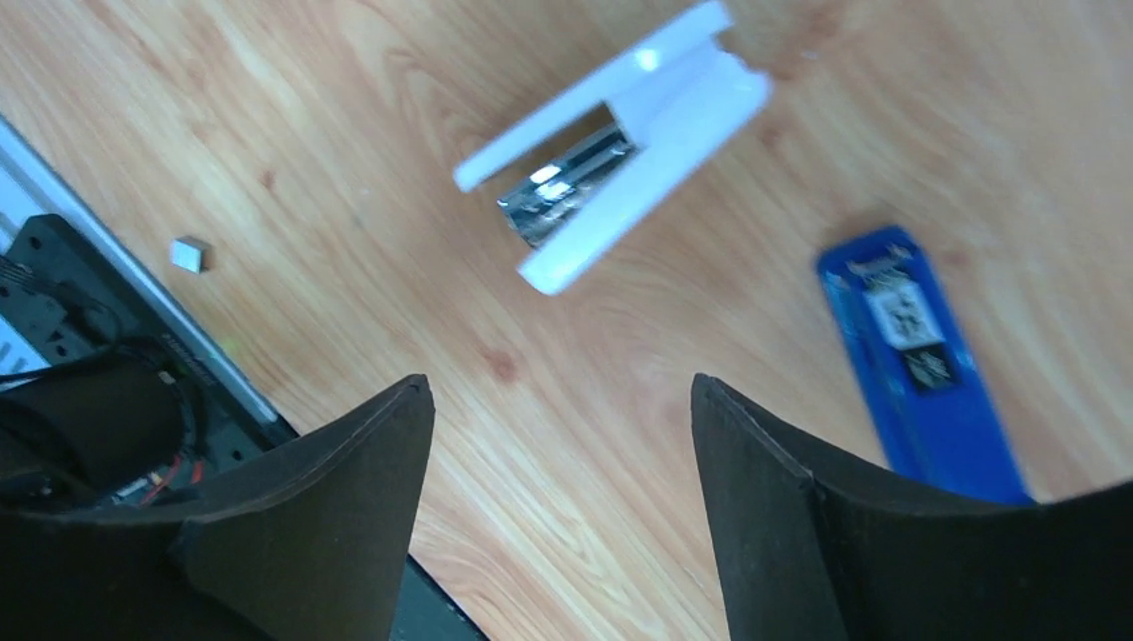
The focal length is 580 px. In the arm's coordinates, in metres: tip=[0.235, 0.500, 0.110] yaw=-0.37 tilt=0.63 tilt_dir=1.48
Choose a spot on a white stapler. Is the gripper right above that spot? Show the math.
White stapler: at (682, 94)
Spot straight below the gripper: (605, 301)
Error right in the image ≈ 0.028 m
Error up in the image ≈ 0.075 m
Image right, in the arm's axes = (cos(yaw), sin(yaw)) = (cos(-0.37), sin(-0.37)) = (0.932, -0.362)
Image up, in the arm's axes = (-sin(yaw), cos(yaw)) = (0.362, 0.932)
Move = error right × image right + error up × image up = 0.028 × (0.932, -0.362) + 0.075 × (0.362, 0.932) = (0.053, 0.060) m
Goal = tip + move = (0.235, 0.500) + (0.053, 0.060) = (0.288, 0.560) m
Length of the move = √(0.053² + 0.060²) = 0.080 m
Lined up (within 0.02 m)? 0.080 ≥ 0.02, so no
